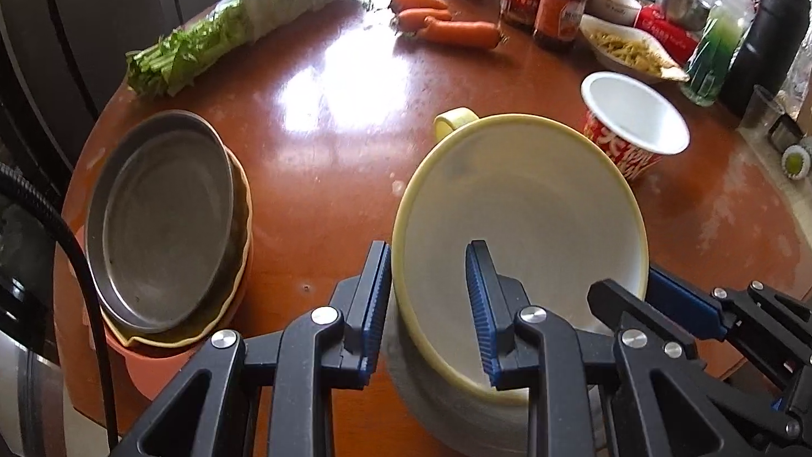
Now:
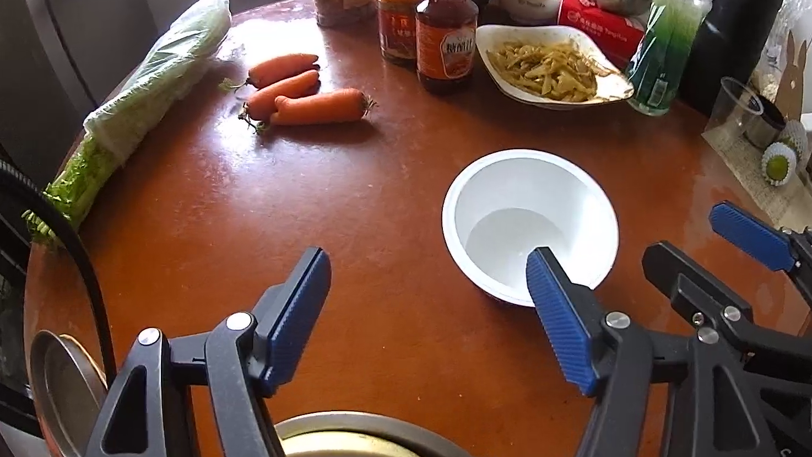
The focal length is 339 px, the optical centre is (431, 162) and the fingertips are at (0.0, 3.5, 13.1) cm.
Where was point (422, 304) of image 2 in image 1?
[553, 162]
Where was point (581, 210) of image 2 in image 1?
[661, 121]
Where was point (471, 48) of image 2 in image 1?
[579, 22]
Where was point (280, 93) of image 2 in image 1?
[429, 15]
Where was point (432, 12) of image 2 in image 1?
out of view
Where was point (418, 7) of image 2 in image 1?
out of view
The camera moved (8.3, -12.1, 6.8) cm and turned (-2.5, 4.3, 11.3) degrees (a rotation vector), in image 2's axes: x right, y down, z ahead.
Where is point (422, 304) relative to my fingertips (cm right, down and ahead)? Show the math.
In image 1: (553, 162)
Lens distortion: small
Without the rotation = (553, 162) rotated by (2.5, -4.3, -11.3) degrees = (522, 127)
Shift in y = 127 - 304 = -177 px
Pixels from centre = 127 - 162 = -35 px
Depth = (focal length * move down - pixels from centre * move ahead) / shift = (339 * (-12.1) - (-35) * 6.8) / (-177) = (-4101.9 - (-238)) / (-177) = -3863.9 / (-177) = 21.8 cm
Right of the camera ≈ -0.6 cm
Down from the camera ≈ 9.7 cm
Offset = (right, down, depth) - fingertips = (-0.6, 9.7, 21.8) - (0.0, 3.5, 13.1) = (-0.6, 6.2, 8.7) cm
Between the fingers? no
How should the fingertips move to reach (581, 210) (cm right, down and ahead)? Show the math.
In image 1: (661, 121)
Lens distortion: too large to triangulate
Depth by eye ≈ 21.0 cm
Right of the camera ≈ 10.1 cm
Down from the camera ≈ 3.2 cm
Offset = (right, down, depth) - fingertips = (10.1, 3.2, 21.0) - (0.0, 3.5, 13.1) = (10.1, -0.3, 7.9) cm
Between the fingers? no
